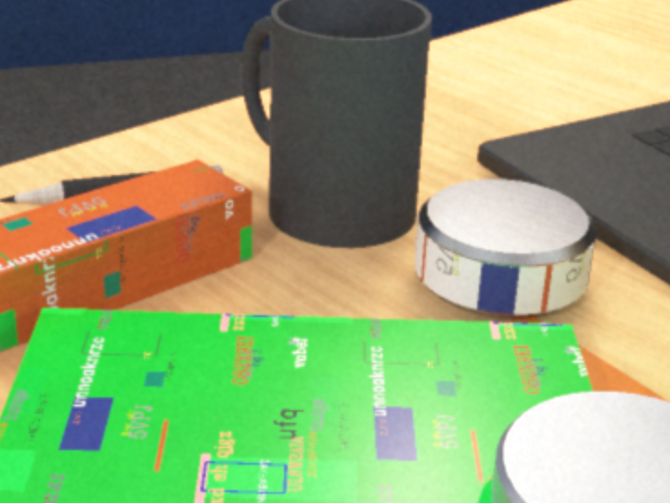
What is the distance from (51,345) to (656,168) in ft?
1.209

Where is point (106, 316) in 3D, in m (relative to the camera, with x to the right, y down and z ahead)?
(-0.099, 0.028, 0.532)

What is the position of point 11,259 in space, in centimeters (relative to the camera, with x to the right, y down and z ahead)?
(-14.0, 0.4, 53.3)

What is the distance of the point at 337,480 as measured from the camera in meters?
0.443

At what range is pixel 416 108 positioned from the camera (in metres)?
0.617

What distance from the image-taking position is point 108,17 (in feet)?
8.676

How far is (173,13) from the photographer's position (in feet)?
8.809

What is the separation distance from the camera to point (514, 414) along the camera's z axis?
1.579 feet

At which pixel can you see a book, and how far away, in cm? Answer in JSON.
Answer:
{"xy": [259, 458], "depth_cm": 45.2}

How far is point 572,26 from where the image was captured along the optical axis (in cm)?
96.1

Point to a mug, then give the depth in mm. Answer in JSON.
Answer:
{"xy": [341, 113], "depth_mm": 599}

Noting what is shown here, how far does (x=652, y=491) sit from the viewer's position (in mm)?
300

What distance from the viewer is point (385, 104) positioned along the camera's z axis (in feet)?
1.970
